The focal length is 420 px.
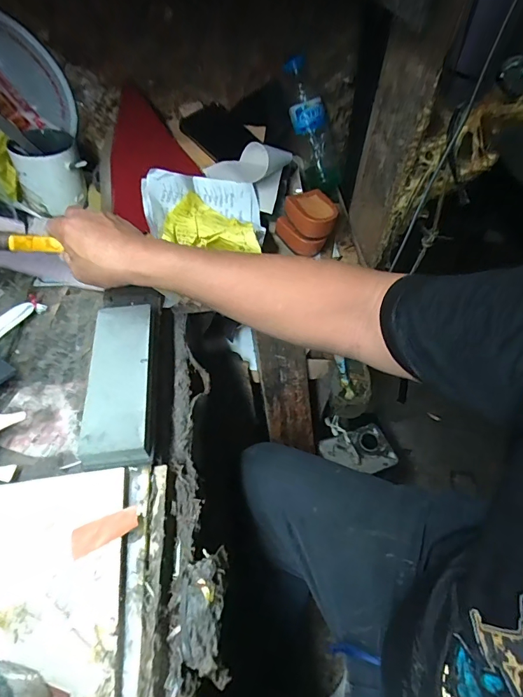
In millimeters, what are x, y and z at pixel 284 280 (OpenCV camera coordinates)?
(21, -61, 378)

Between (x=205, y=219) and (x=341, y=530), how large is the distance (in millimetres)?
430

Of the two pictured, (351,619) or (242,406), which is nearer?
(351,619)

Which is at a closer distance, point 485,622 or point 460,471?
point 485,622

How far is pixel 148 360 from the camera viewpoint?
1.412 feet

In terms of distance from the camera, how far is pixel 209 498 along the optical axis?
0.679 metres

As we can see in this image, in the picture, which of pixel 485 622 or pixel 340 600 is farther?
pixel 340 600

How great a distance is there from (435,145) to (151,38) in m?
0.407

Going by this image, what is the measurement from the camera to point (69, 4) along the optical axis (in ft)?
1.666

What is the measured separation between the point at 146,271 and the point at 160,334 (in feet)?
0.395

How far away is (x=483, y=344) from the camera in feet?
0.890

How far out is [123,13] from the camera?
533mm

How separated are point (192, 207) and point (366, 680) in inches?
22.81

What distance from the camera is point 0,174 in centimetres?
60.5

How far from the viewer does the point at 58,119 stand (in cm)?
62.3

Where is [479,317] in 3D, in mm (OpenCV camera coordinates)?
(146, -21, 280)

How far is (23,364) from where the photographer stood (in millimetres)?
467

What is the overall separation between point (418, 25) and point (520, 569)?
0.456m

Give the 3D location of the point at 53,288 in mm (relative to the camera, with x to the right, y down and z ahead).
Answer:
(-270, -78, 543)

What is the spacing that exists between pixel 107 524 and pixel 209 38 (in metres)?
0.607

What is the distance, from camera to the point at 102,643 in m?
0.300

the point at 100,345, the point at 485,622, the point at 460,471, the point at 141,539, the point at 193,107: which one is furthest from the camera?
the point at 460,471

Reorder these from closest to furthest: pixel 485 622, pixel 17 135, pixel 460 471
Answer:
pixel 485 622
pixel 17 135
pixel 460 471
